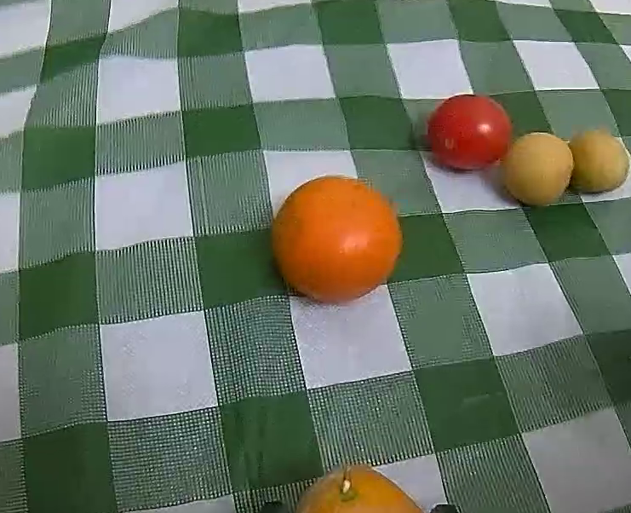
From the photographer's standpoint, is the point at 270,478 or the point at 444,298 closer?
the point at 270,478

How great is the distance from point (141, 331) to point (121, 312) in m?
0.01

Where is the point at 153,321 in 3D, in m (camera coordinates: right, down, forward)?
(-0.051, 0.020, 0.196)

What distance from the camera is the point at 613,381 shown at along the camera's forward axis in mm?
194

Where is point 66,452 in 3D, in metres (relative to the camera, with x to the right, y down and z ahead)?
(-0.074, 0.055, 0.170)

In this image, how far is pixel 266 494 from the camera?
16.9 cm

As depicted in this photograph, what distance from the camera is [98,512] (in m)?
0.16

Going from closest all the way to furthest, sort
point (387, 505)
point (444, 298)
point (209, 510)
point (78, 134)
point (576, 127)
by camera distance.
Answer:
point (387, 505) < point (209, 510) < point (444, 298) < point (78, 134) < point (576, 127)

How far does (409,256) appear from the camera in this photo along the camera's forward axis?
218 millimetres

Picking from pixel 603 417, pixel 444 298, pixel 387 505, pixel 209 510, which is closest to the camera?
pixel 387 505

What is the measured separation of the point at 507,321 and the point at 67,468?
0.487 ft

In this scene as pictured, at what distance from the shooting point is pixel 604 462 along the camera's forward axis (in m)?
0.18

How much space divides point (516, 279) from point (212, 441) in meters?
0.12

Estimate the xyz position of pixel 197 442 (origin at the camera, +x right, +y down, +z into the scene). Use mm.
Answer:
(-35, 53, 176)

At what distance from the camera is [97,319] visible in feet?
0.64

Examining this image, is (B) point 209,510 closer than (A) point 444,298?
Yes

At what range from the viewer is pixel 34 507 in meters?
0.16

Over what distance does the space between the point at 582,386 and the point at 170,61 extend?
0.20 metres

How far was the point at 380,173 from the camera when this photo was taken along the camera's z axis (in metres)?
0.24

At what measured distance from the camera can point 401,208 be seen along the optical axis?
0.754 ft

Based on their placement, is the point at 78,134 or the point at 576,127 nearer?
the point at 78,134

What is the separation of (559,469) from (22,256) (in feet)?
0.63

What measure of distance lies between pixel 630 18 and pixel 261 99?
0.693ft
